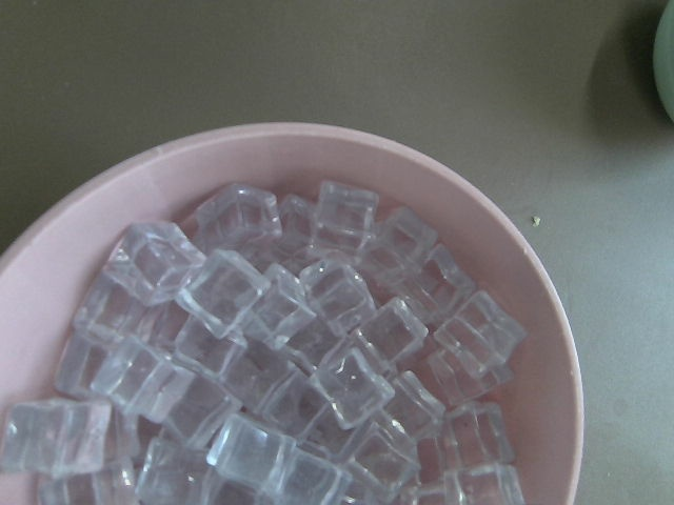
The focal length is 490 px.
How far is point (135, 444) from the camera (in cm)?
18.2
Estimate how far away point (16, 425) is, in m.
0.156
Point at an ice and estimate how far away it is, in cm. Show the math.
Location: (55, 437)
Endpoints: (51, 474), (59, 399)
Size in the image = sqrt((59 - 51)^2 + (474 - 399)^2) = 75 px
Real size ≈ 2.3 cm
Distance = focal length * real size / size in the image = 490 * 2.3 / 75 = 15.0 cm
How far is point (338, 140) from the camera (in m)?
0.146
